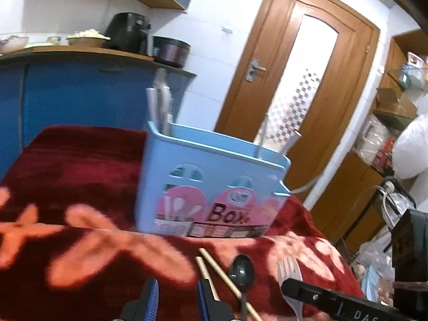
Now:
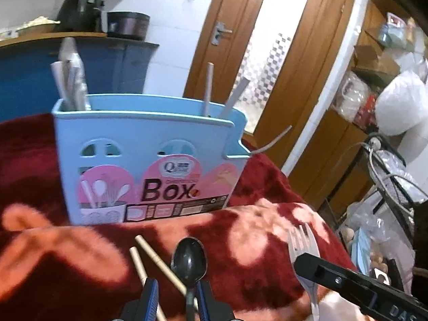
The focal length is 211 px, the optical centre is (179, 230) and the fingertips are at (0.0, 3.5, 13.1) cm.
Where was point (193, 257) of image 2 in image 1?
[245, 270]
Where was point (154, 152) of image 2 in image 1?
[226, 183]
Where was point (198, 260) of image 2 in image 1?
[249, 272]
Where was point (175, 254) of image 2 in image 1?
[232, 266]
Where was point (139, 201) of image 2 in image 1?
[204, 221]
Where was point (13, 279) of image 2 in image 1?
[86, 269]
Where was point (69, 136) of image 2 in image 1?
[163, 157]
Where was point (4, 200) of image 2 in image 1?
[67, 199]
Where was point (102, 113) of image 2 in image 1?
[194, 144]
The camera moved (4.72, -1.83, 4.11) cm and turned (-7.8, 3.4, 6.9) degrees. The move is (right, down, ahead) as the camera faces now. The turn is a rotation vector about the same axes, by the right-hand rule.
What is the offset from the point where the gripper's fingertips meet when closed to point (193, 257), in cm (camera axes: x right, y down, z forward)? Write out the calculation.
In image 1: (245, 270)
Lens distortion: too large to triangulate
Estimated depth ~ 17.4 cm
Right of the camera = (x - centre x) * depth / focal length = (193 - 179) * 17.4 / 211 = 1.2 cm
Down from the camera = (y - centre y) * depth / focal length = (257 - 230) * 17.4 / 211 = 2.2 cm
From the fingertips = (right, down, depth) - fingertips = (1.2, 2.2, 17.4) - (0.0, 3.5, 13.1) = (1.2, -1.3, 4.3) cm
Is that point where the fingertips would close? no
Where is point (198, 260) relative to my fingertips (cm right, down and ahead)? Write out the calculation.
In image 1: (249, 272)
Lens distortion: too large to triangulate
Estimated depth ~ 17.3 cm
Right of the camera = (x - centre x) * depth / focal length = (198 - 179) * 17.3 / 211 = 1.6 cm
Down from the camera = (y - centre y) * depth / focal length = (260 - 230) * 17.3 / 211 = 2.5 cm
From the fingertips = (right, down, depth) - fingertips = (1.6, 2.5, 17.3) - (0.0, 3.5, 13.1) = (1.6, -1.0, 4.2) cm
Is that point where the fingertips would close? no
